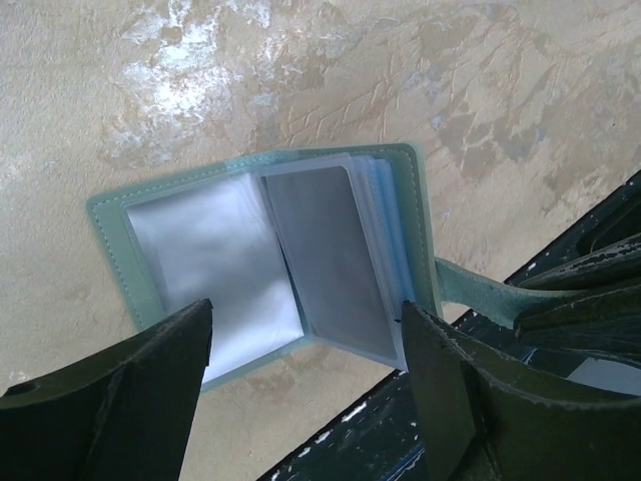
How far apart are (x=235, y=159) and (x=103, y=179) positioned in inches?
2.15

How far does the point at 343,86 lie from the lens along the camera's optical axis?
7.49 inches

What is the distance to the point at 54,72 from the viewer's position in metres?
0.14

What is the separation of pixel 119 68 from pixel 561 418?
177 mm

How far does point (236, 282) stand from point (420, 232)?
94 millimetres

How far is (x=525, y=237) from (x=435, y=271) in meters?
0.17

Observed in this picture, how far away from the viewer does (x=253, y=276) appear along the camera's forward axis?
0.19 meters

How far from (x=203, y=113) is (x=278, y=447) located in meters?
0.18

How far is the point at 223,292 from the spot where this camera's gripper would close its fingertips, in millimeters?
53

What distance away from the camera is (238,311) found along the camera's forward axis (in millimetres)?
188

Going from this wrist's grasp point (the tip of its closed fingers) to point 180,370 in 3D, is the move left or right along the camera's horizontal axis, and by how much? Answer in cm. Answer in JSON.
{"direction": "left", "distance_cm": 3.5}

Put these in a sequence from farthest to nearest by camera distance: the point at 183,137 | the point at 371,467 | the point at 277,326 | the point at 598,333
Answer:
the point at 371,467, the point at 277,326, the point at 183,137, the point at 598,333

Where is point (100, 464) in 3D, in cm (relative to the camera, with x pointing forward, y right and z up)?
(7.3, -4.3, -4.2)

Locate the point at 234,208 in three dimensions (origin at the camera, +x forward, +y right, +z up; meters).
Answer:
(0.178, -0.042, 0.016)

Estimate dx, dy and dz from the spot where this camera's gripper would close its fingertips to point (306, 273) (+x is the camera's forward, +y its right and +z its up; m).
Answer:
(0.033, -0.001, 0.011)

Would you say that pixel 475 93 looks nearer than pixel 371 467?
Yes

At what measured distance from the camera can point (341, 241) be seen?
0.507ft

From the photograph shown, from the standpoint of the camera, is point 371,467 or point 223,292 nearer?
point 223,292

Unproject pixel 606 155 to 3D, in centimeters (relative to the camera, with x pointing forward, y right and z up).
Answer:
(28.4, 20.6, 6.5)

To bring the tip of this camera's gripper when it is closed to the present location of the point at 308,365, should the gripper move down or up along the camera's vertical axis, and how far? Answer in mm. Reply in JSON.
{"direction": "down", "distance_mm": 43}

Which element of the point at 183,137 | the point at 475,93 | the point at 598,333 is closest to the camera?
the point at 598,333

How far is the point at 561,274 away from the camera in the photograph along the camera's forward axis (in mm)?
112

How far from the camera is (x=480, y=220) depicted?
24.7 cm

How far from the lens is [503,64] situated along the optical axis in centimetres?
22.7

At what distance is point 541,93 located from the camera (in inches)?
9.63

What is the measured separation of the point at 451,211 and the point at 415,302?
10.8cm

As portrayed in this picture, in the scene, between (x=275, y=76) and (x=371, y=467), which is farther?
(x=371, y=467)
